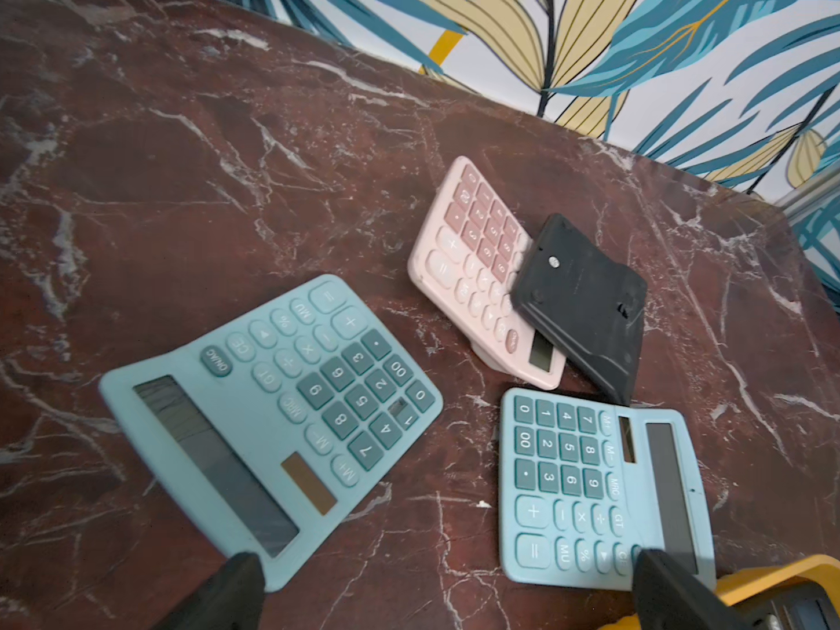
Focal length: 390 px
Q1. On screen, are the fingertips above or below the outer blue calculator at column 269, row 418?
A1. Below

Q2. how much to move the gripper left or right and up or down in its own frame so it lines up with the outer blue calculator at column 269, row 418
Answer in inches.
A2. Left by 3.7 inches, down by 1.5 inches

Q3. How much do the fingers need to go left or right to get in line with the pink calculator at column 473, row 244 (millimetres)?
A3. Right by 19 millimetres

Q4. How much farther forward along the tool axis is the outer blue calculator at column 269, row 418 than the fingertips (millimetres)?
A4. About 107 millimetres

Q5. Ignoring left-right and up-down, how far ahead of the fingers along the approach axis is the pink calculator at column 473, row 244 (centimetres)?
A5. About 21.5 centimetres

